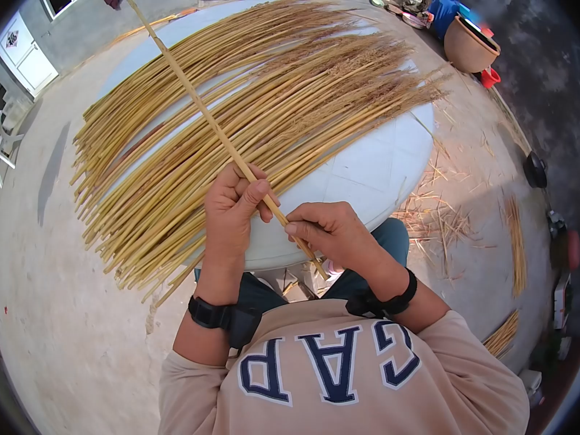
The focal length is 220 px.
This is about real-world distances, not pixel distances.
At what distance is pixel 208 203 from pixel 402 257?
1.648 feet

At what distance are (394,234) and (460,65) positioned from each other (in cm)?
283.6

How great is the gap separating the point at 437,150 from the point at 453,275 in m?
0.80

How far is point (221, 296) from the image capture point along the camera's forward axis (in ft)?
0.83

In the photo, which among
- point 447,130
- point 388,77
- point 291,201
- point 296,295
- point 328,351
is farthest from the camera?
point 447,130

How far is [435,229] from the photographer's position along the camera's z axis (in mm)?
1072

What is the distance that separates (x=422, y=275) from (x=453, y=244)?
0.29 m

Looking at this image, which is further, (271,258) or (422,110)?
(422,110)

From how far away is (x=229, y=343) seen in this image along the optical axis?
0.848 feet

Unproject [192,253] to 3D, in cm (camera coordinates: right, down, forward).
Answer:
(-14.3, 5.3, 30.3)

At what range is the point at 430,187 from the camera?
3.743ft

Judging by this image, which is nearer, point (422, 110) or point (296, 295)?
point (422, 110)

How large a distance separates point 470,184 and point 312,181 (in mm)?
1498

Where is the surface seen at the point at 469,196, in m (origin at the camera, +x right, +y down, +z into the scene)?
(1.226, -0.136, 1.149)

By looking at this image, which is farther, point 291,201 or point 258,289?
point 258,289

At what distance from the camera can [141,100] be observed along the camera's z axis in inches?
13.18

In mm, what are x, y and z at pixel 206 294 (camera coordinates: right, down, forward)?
(-104, 96, 251)

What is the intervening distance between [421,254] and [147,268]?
3.937 ft

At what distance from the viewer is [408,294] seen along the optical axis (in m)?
0.26

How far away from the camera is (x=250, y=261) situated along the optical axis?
1.006 feet

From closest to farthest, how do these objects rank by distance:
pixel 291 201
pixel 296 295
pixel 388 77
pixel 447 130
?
pixel 291 201, pixel 388 77, pixel 296 295, pixel 447 130

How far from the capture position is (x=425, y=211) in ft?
3.55

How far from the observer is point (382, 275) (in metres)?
0.24
